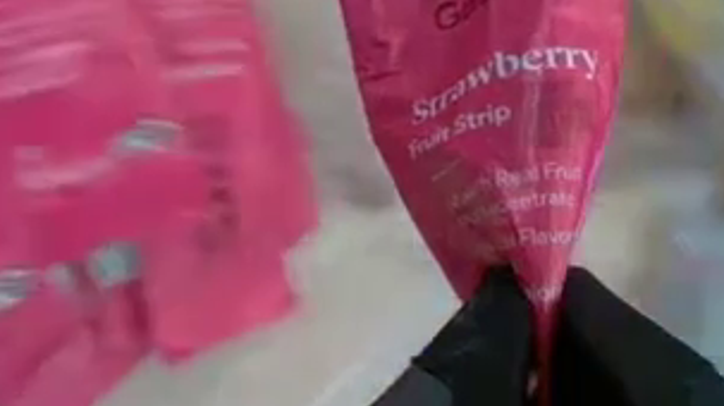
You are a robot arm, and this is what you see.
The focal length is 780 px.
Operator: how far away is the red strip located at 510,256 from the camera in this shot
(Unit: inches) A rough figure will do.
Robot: 4 inches
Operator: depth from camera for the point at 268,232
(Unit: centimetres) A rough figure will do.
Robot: 24 centimetres
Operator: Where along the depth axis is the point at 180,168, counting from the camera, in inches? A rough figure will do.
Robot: 9 inches
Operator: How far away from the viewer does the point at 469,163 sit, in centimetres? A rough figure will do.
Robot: 10 centimetres
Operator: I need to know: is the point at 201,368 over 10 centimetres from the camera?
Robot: yes
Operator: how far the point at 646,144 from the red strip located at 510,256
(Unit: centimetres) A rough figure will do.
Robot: 40 centimetres
